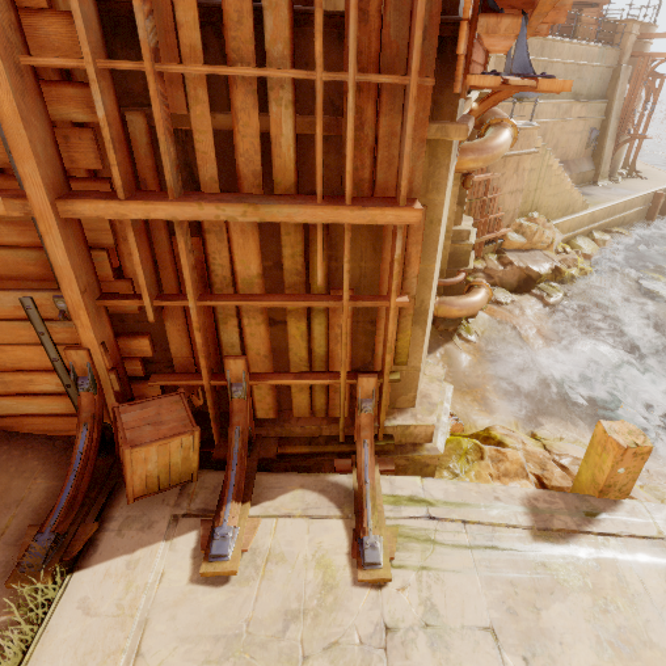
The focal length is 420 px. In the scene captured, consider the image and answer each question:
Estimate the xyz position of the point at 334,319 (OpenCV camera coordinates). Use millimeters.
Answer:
(31, -141, 4004)

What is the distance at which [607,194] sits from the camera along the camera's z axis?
18.4 meters

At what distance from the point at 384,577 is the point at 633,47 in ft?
82.9

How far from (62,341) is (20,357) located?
1.37ft

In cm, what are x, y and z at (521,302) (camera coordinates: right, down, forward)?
(575, -96, 1234)

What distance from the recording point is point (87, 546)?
11.5 ft

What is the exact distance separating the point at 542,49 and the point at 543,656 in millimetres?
18247

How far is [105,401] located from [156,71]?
281 centimetres

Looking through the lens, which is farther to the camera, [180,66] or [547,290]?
[547,290]

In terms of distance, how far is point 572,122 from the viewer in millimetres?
17433

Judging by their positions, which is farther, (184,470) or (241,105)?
(184,470)

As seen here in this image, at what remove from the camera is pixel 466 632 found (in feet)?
11.2

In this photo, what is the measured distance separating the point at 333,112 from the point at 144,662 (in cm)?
405

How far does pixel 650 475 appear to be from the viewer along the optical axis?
720 centimetres

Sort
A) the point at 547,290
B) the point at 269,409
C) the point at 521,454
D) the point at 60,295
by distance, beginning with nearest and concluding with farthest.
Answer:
the point at 60,295
the point at 269,409
the point at 521,454
the point at 547,290

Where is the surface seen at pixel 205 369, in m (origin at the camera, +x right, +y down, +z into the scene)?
(-1.17, 0.32, 4.02)

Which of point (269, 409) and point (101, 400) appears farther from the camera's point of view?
point (269, 409)

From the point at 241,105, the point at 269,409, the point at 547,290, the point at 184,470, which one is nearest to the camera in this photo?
the point at 241,105

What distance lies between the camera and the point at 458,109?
3.11 metres

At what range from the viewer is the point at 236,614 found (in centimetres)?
331

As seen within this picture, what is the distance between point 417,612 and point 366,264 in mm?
2934

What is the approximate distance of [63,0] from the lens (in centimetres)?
269

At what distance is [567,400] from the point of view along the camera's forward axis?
9417mm
